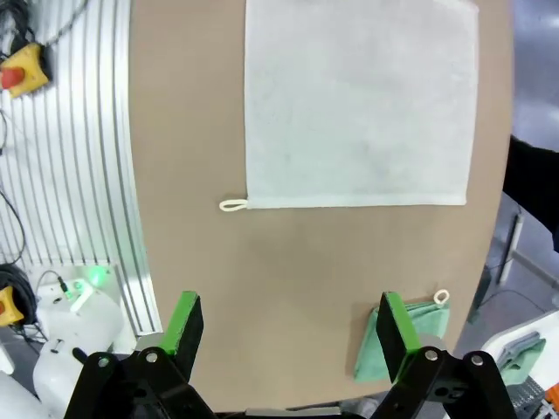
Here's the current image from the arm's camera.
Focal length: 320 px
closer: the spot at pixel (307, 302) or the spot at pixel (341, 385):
the spot at pixel (307, 302)
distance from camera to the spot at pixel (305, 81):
37.5 centimetres
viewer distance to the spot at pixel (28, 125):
45.0 centimetres
